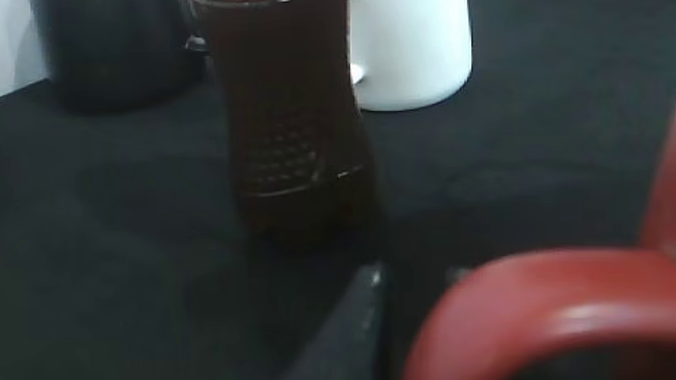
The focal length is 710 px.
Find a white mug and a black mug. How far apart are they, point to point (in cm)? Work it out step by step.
White mug: at (405, 9), depth ≈ 35.1 cm
Black mug: at (103, 16), depth ≈ 38.3 cm
Offset in the image plane ≈ 16.2 cm
Depth offset = 38.3 - 35.1 = 3.2 cm
Total distance = √(offset in the image plane² + depth offset²) = √(16.2² + 3.2²) = 16.5 cm
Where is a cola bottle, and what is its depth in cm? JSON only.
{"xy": [276, 39], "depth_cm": 23.9}
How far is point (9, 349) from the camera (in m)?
0.246
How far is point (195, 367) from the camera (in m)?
0.231
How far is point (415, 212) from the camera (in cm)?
29.3
